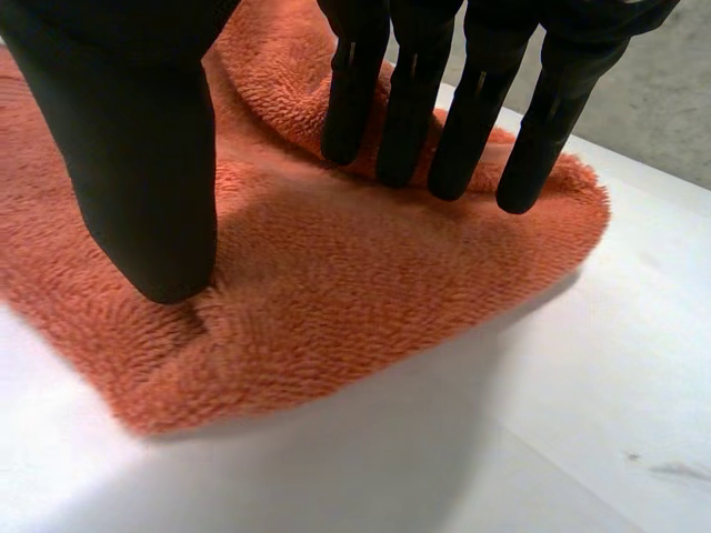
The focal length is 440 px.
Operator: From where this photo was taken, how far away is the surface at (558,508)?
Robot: 4.4 inches.
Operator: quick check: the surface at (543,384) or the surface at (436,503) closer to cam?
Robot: The surface at (436,503).
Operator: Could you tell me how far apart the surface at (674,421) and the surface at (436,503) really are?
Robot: 3.9 inches.
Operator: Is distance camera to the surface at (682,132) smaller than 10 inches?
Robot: No.
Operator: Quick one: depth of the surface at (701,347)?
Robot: 7.6 inches.
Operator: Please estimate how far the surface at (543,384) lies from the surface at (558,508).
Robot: 1.8 inches.
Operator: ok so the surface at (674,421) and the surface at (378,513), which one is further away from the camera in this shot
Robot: The surface at (674,421).
